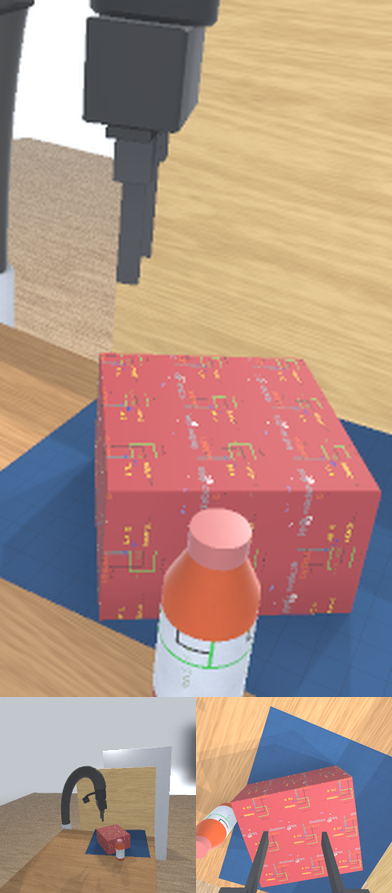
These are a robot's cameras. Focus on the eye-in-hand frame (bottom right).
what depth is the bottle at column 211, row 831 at Around 10.4 in.
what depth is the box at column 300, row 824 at Around 10.1 in.
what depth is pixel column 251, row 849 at Around 10.7 in.
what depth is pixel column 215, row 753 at Around 12.6 in.
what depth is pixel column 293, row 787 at Around 9.6 in.
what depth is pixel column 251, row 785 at Around 12.6 in.
